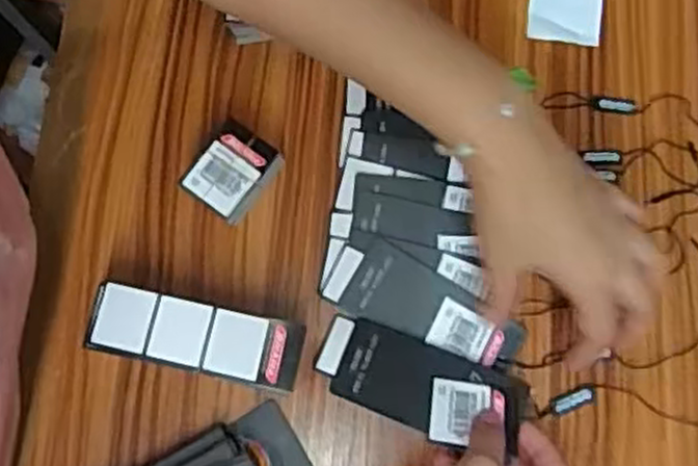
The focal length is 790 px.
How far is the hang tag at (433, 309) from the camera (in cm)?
48.4
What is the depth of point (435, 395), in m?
0.462
